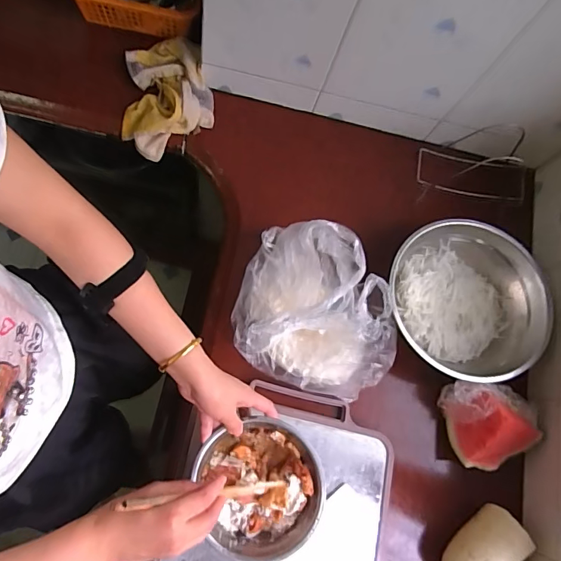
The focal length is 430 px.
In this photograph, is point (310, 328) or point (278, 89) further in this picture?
point (278, 89)

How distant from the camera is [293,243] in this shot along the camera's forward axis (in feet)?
2.024

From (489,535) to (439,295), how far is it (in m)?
0.319

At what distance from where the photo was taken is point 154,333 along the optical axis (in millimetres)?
439

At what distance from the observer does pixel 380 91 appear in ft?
2.278

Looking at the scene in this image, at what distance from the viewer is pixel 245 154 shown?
711 millimetres

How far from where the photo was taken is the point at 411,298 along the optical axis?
2.229 feet

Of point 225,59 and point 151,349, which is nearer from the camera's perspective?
point 151,349

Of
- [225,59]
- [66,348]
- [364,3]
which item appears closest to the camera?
[66,348]

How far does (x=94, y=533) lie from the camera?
0.379 metres

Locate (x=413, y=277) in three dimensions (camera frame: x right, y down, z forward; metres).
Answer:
(0.194, -0.004, 0.682)

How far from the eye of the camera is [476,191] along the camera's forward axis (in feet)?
2.417

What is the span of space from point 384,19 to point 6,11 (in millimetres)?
757

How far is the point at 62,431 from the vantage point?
16.72 inches

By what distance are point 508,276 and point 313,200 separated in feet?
1.021

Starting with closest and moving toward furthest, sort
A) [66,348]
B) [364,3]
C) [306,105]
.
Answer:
[66,348] < [364,3] < [306,105]

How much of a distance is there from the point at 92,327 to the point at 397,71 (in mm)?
560

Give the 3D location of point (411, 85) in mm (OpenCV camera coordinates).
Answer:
(189, -292, 679)

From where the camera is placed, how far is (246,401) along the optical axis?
512 mm

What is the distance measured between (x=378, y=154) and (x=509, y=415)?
442 mm

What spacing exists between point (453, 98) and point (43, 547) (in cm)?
77.7

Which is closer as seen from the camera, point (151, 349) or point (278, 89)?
point (151, 349)

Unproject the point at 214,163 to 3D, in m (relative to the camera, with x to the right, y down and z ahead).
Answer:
(-0.113, -0.196, 0.703)
